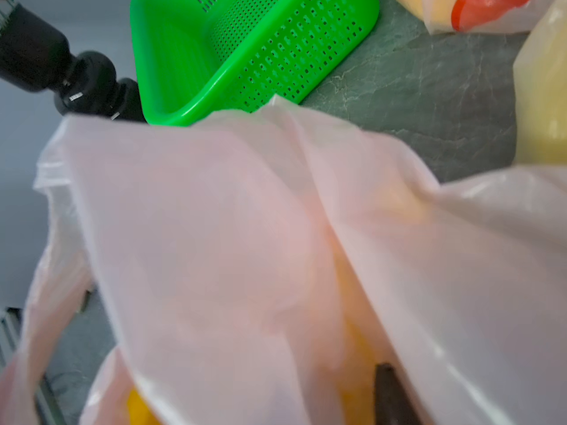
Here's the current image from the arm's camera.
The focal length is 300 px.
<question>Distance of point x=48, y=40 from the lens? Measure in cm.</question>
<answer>44</answer>
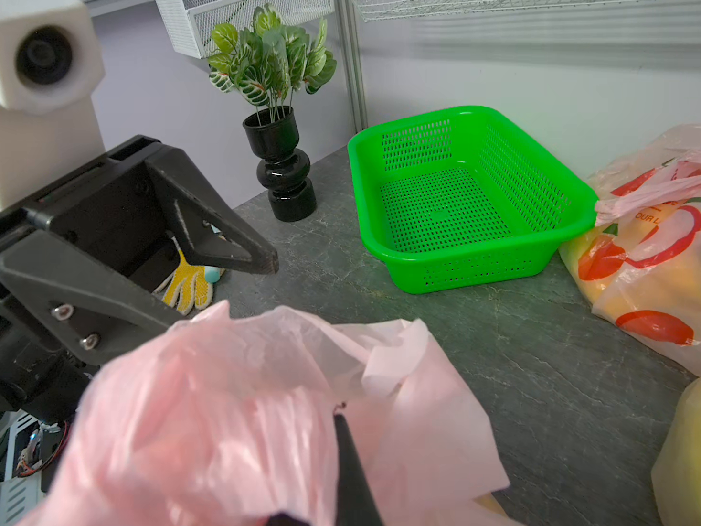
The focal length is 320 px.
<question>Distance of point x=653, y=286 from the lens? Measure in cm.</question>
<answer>32</answer>
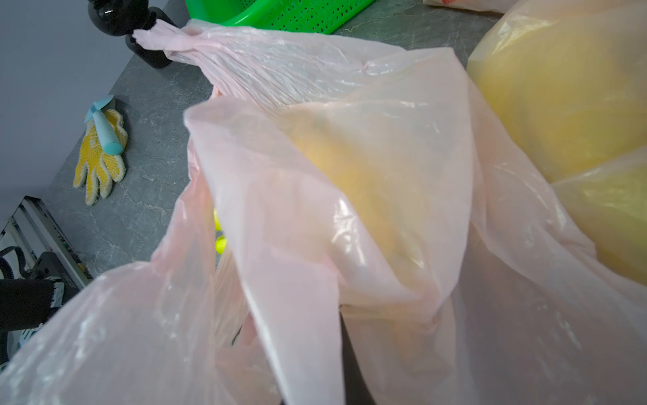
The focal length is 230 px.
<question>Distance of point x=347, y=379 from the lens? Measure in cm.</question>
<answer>7</answer>
